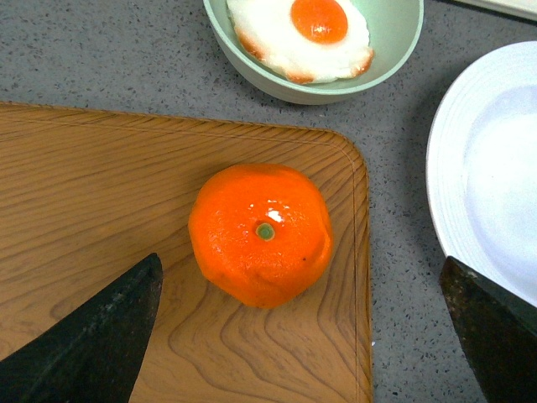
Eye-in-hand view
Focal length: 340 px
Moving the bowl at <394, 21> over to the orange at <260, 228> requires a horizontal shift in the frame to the left.
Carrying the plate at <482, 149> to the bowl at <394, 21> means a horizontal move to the left in the frame.
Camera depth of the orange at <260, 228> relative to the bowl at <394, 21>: closer.
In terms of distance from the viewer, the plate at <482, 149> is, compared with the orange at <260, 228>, farther.
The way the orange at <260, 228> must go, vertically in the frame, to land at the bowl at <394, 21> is up.
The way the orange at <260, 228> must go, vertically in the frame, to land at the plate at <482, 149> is up.
